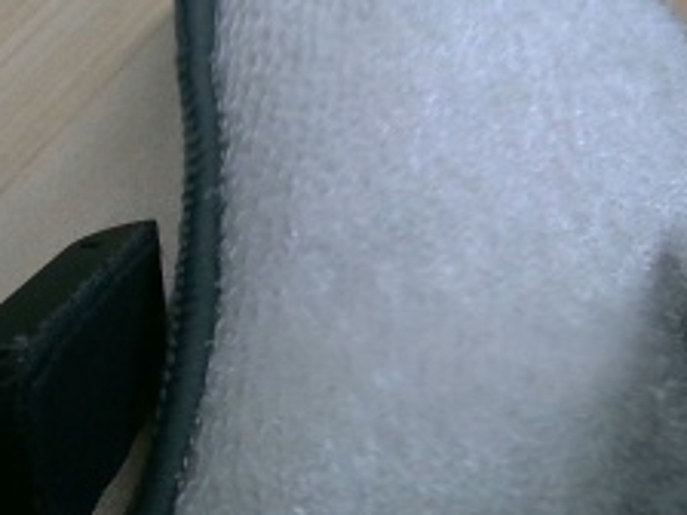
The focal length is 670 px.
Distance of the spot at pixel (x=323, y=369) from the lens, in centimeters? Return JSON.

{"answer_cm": 8.6}

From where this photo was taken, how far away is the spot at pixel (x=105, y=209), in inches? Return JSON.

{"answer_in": 4.4}

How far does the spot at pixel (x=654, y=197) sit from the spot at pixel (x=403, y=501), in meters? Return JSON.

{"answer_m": 0.060}

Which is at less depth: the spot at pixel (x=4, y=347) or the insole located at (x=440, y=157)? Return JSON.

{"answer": "spot at pixel (x=4, y=347)"}

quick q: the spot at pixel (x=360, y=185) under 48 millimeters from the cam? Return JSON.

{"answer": false}

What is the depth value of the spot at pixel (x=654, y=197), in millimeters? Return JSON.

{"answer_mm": 102}

